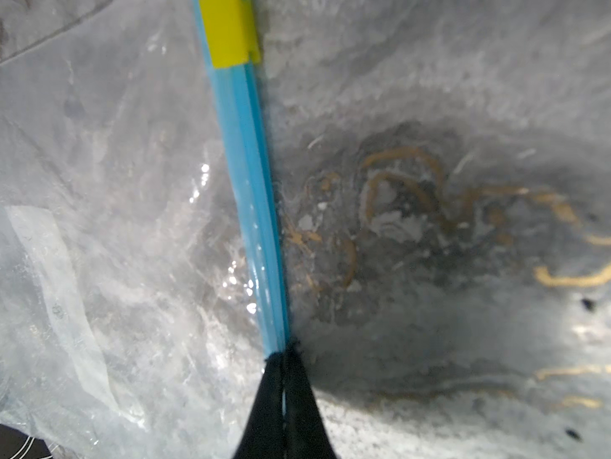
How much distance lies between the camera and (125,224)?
0.375 ft

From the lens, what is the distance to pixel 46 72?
0.103m

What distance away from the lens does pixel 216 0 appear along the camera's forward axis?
0.060 m

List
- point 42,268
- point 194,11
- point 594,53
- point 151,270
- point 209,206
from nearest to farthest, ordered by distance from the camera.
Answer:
point 594,53 → point 194,11 → point 209,206 → point 151,270 → point 42,268

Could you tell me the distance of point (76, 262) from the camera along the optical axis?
0.482 ft

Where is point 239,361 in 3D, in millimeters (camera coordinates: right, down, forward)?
(-27, 48, 113)

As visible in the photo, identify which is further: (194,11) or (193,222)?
(193,222)

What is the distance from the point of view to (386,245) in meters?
0.070

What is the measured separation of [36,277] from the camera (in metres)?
0.180

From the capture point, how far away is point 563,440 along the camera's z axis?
0.070m

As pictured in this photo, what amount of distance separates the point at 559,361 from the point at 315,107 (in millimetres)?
72

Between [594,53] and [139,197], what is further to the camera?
[139,197]

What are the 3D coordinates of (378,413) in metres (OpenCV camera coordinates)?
(0.022, 0.052, 0.091)

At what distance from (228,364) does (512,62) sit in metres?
0.123

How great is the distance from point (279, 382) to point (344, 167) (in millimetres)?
57

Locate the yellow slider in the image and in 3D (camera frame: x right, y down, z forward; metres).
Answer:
(228,32), at (-0.018, -0.042, 0.061)

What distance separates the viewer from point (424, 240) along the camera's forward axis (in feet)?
0.217

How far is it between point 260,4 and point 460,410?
0.346 feet
